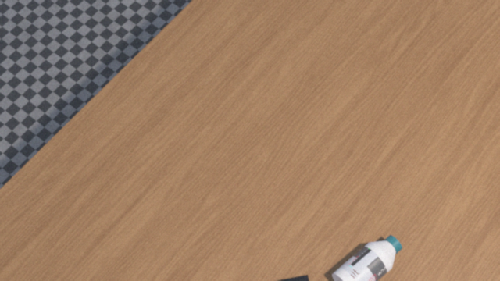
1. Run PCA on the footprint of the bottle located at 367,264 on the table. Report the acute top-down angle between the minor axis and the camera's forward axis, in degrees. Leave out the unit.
40
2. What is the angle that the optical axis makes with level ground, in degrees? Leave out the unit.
64
